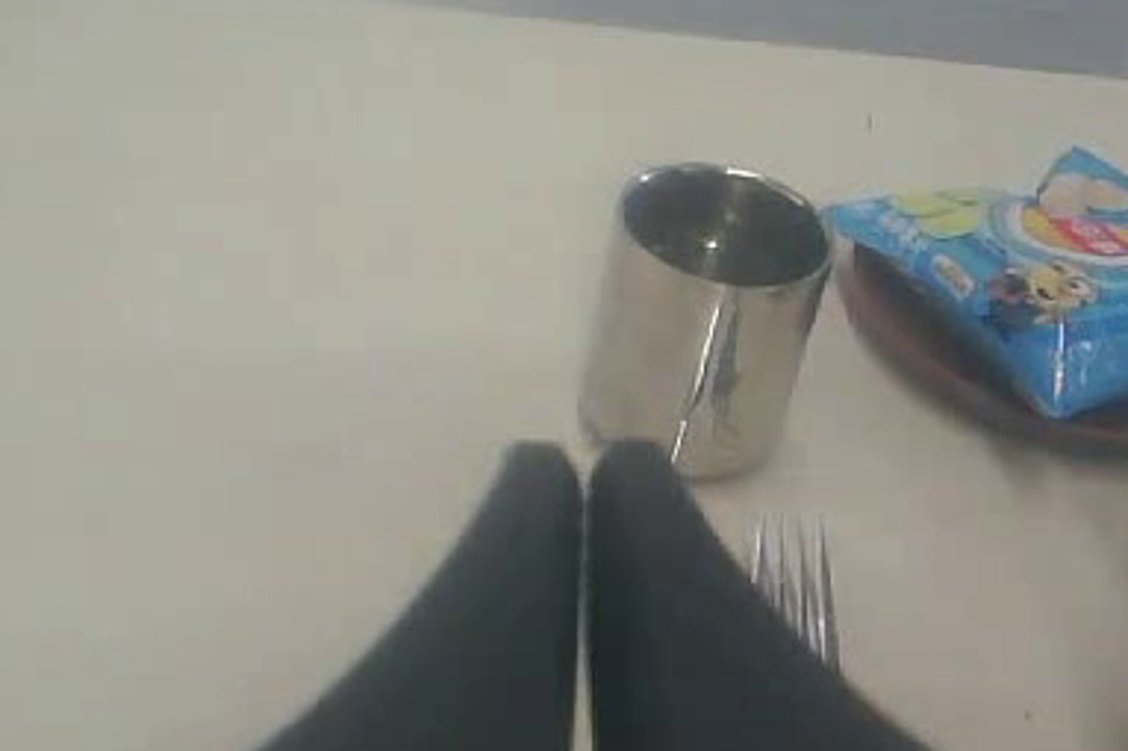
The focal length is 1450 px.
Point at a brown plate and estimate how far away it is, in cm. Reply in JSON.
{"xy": [955, 369], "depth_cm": 50.8}
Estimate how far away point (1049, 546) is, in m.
0.467
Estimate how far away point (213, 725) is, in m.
0.365
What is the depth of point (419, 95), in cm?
65.7
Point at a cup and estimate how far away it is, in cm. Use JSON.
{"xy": [696, 319], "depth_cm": 42.4}
